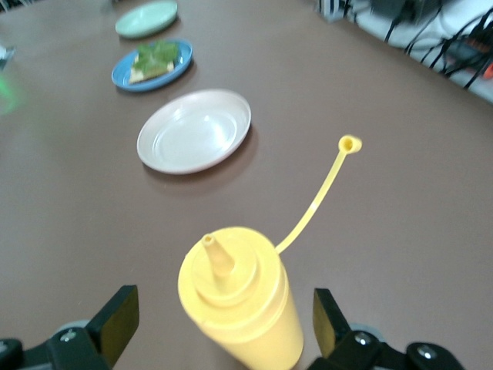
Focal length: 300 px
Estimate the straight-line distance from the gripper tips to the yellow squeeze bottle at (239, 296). ~0.016m
